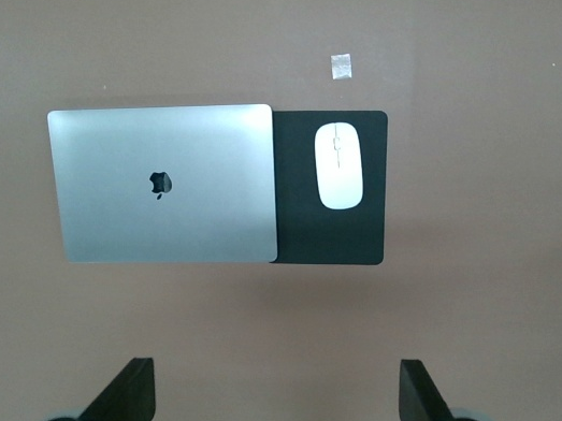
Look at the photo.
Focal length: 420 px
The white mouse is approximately 2.3 inches in width.
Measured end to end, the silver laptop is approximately 11.8 inches.
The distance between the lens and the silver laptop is 21.9 inches.
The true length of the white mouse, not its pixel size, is 4.4 inches.
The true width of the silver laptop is 8.2 inches.
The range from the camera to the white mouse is 21.4 inches.
